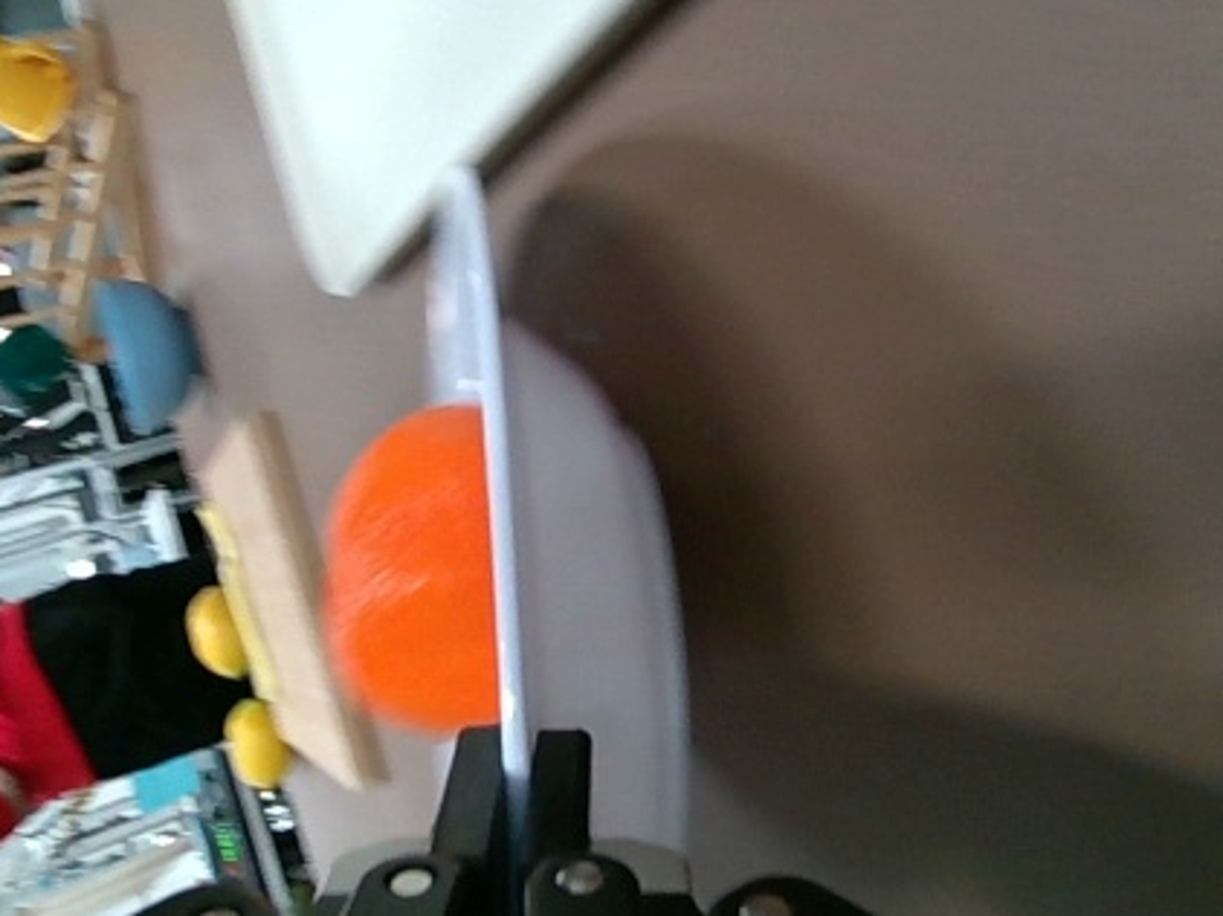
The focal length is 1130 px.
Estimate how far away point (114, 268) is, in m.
1.049
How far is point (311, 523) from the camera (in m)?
0.673
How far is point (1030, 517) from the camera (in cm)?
16.0
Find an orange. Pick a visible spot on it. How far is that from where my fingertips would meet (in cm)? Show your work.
Where the fingertips would meet: pixel (527, 787), depth ~ 16.4 cm
Orange: pixel (410, 618), depth ~ 21.5 cm
Ahead = object depth - fingertip depth = 21.5 - 16.4 = 5.1 cm
Right of the fingertips ~ -2.6 cm
Down from the fingertips ~ -1.4 cm
Distance = sqrt(ahead**2 + right**2 + down**2) = sqrt(5.1**2 + (-2.6)**2 + (-1.4)**2) = 5.9 cm
